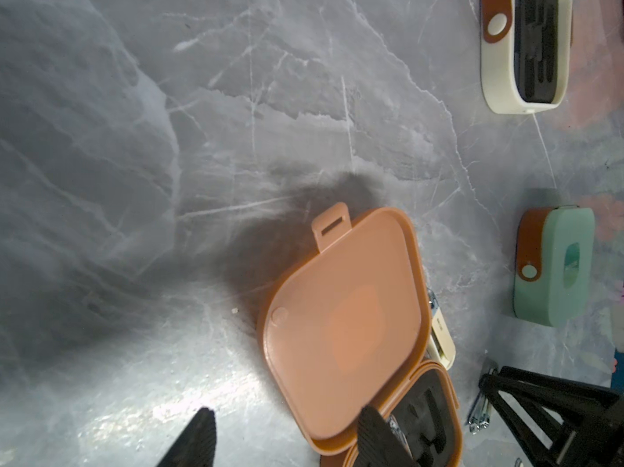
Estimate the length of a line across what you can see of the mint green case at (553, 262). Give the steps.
True size ≈ 10.3 cm
Endpoints: (547, 325), (559, 208)
Size in pixels = √((559 − 547)² + (325 − 208)²) = 118 px
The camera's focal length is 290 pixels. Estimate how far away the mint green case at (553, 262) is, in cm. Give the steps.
Distance = focal length × true size ÷ size in pixels = 290 × 10.3 ÷ 118 = 25.3 cm
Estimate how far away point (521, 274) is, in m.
0.281
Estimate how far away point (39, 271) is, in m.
0.102
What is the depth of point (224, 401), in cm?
14.2
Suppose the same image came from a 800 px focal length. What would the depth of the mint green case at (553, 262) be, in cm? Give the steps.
Distance = focal length × true size ÷ size in pixels = 800 × 10.3 ÷ 118 = 69.8 cm
